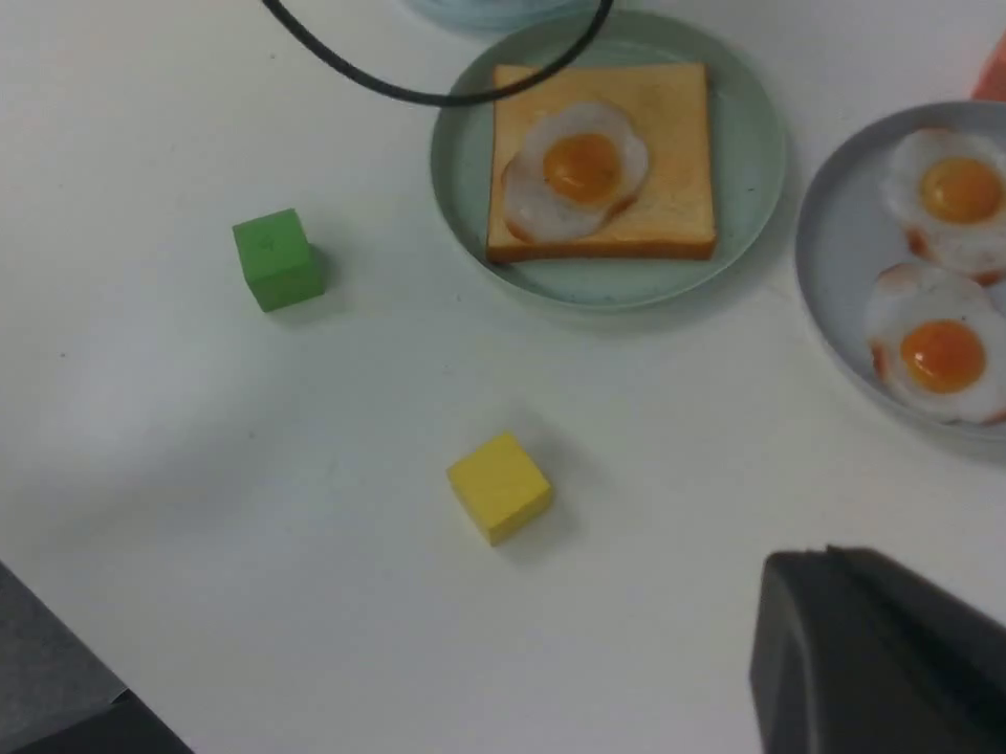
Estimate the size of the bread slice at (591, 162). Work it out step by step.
Real span ≈ 11.3 cm
Edges: (492, 164), (709, 161)
Span in pixels = √((709 - 492)² + (164 - 161)²) = 217 px
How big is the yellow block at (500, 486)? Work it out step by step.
Real span ≈ 4.1 cm
Edges: (475, 451), (526, 523)
Span in pixels = √((526 - 475)² + (523 - 451)²) = 88 px
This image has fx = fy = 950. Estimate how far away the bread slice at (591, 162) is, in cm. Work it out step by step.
Distance = focal length × real span / span in pixels = 950 × 11.3 / 217 = 49.5 cm
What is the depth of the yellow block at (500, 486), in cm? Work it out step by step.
Distance = focal length × real span / span in pixels = 950 × 4.1 / 88 = 44.3 cm
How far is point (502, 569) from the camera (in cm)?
44.9
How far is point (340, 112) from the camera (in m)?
0.556
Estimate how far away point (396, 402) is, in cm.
48.5
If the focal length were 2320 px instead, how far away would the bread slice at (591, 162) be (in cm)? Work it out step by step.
Distance = focal length × real span / span in pixels = 2320 × 11.3 / 217 = 120.8 cm
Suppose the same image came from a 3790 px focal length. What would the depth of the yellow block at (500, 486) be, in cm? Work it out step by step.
Distance = focal length × real span / span in pixels = 3790 × 4.1 / 88 = 176.6 cm
